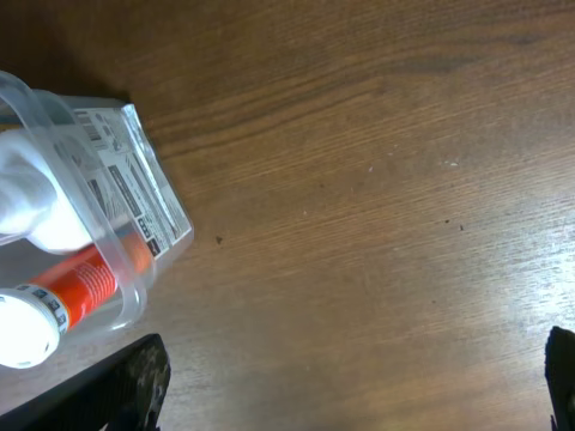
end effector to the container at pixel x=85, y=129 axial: 0.129 meters.
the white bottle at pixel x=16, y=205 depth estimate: 0.164 meters.
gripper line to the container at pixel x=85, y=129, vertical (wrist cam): Up 0.028 meters.
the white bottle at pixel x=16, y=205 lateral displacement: Left 0.139 meters.
